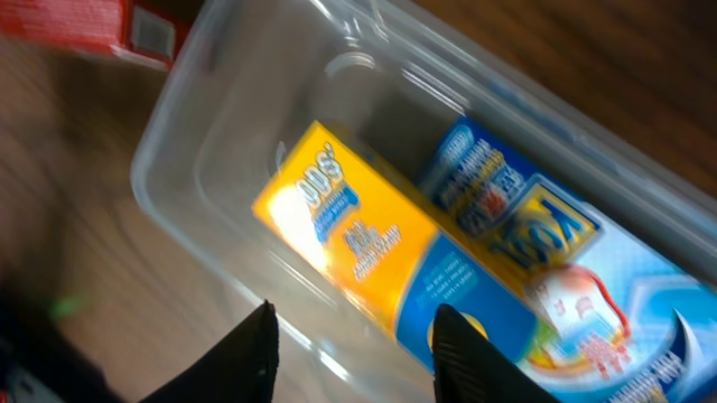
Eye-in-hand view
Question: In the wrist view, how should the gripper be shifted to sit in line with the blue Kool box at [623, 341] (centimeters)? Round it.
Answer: 14 to the right / 7 down

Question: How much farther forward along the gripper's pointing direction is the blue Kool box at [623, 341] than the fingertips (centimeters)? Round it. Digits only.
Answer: 7

